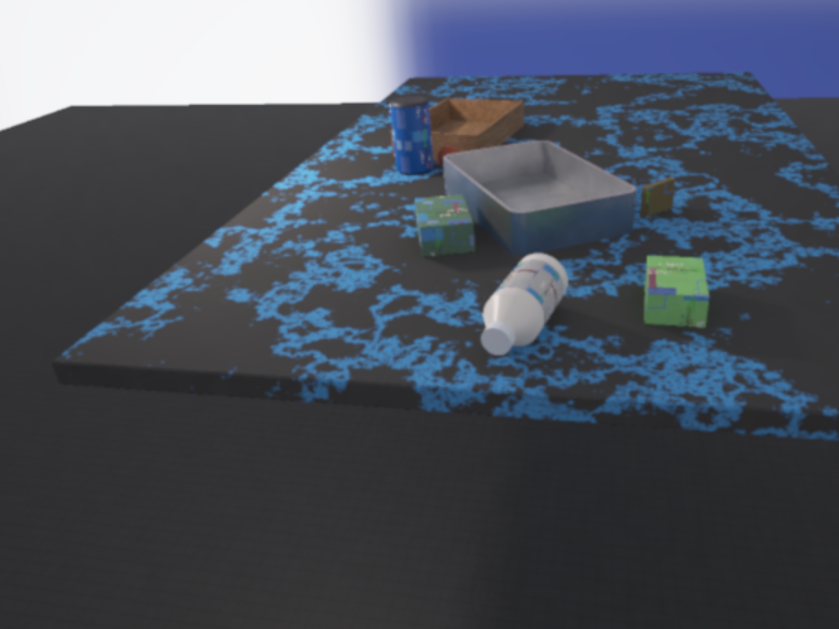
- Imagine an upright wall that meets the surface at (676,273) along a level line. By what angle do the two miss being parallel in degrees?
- 90°.
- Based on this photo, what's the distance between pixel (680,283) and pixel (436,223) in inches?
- 13 in.
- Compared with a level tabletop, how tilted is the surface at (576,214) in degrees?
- 90°.
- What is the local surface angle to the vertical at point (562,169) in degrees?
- 0°.
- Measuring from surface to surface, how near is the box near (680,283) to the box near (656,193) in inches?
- 8 in.
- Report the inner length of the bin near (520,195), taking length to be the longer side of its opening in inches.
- 11 in.
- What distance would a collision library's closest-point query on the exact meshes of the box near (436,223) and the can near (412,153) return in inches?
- 9 in.
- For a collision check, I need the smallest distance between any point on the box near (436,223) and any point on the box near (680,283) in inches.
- 9 in.
